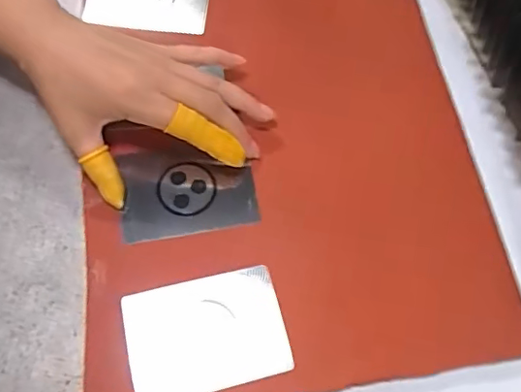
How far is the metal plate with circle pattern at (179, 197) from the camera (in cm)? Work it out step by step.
Endpoints: (120, 216), (257, 199)
Real size ≈ 9.0 cm
Size in the image = √((257 − 120)² + (216 − 199)²) = 138 px
Focal length ≈ 540 px
Distance from the camera = focal length × real size / size in the image = 540 × 9.0 / 138 = 35.2 cm
